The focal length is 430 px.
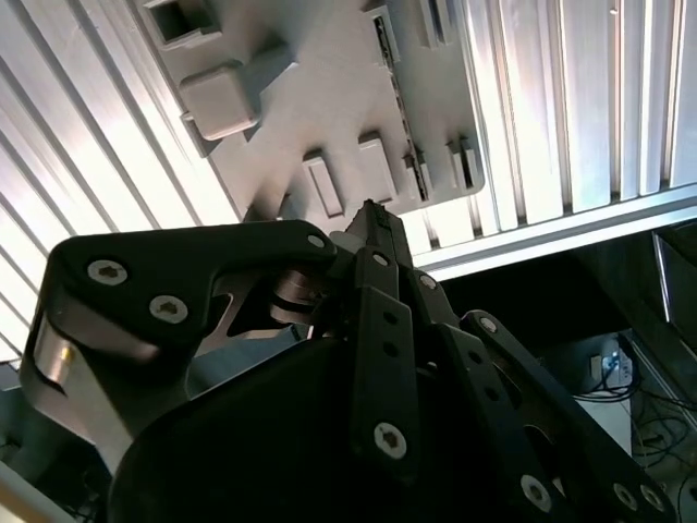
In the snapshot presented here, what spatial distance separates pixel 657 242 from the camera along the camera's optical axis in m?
1.193

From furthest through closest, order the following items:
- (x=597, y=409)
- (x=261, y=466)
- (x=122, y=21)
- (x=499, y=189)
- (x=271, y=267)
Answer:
(x=597, y=409), (x=499, y=189), (x=122, y=21), (x=271, y=267), (x=261, y=466)

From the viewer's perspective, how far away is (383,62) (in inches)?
11.58

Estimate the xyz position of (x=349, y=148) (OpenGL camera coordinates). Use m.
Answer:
(0.001, 0.087, -0.344)

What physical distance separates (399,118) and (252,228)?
0.830ft

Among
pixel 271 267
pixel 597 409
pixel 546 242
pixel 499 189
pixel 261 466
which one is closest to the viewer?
pixel 261 466

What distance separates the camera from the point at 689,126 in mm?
335

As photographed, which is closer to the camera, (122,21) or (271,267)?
(271,267)

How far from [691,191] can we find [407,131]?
9.89 inches

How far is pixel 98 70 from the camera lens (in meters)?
0.323

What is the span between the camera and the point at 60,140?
35.2cm

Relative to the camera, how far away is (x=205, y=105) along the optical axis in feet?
0.639

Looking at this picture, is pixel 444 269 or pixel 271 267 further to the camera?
pixel 444 269

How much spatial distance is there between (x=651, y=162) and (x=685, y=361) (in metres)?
1.202

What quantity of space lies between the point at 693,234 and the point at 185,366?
4.374 ft

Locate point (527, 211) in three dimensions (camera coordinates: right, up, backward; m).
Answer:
(0.159, 0.041, -0.379)

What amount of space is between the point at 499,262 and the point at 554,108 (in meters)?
0.143

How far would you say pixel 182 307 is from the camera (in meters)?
0.079

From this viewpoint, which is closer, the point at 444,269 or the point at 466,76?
the point at 466,76

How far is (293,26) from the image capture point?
0.300 metres

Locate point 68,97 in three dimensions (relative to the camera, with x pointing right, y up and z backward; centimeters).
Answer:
(-21.9, 12.6, -33.4)

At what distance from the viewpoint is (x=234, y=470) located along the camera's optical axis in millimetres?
61

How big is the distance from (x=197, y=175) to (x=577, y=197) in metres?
0.327
